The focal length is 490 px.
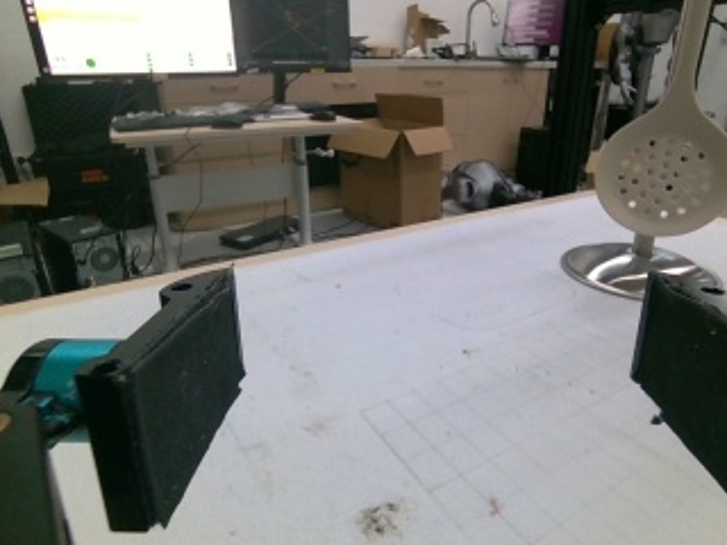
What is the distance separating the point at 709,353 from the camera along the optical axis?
0.241 ft

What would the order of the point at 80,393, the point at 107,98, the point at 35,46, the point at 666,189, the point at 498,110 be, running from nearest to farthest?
the point at 80,393
the point at 666,189
the point at 35,46
the point at 107,98
the point at 498,110

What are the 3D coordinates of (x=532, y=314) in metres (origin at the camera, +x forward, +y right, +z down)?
(0.408, 0.143, 0.035)

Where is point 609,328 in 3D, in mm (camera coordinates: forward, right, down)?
(383, 197, 45)

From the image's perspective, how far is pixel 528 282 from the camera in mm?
465

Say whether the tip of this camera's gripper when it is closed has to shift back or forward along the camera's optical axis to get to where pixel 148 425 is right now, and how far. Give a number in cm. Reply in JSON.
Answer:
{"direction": "back", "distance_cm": 4.9}

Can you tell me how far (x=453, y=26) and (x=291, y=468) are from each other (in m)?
3.683

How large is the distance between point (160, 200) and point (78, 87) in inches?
43.44

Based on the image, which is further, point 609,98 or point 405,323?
point 609,98

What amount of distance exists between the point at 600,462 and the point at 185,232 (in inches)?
104.10

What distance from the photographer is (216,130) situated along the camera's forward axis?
1.565 metres

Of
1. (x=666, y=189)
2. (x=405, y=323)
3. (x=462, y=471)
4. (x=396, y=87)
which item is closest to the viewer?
(x=462, y=471)

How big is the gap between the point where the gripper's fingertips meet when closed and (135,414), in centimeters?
6.8

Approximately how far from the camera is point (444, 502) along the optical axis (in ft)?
0.776

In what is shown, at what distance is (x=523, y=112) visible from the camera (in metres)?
3.435

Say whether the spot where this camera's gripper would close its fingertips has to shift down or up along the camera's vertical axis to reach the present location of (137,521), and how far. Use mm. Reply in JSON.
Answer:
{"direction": "down", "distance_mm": 24}

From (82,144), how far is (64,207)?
341mm

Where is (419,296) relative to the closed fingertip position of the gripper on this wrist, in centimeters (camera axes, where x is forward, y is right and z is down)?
(33.4, 3.6, 1.4)

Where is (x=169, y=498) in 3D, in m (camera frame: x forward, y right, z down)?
(0.068, -0.026, 0.031)

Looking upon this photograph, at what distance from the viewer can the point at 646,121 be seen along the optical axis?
0.428m

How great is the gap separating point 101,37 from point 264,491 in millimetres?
1764

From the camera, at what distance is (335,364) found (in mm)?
349

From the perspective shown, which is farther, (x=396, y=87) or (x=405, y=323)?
(x=396, y=87)

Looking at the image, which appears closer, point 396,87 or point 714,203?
point 714,203

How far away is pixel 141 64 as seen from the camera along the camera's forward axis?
166.7 centimetres

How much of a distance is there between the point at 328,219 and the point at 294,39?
1077 millimetres

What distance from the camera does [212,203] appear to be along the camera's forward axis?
2052mm
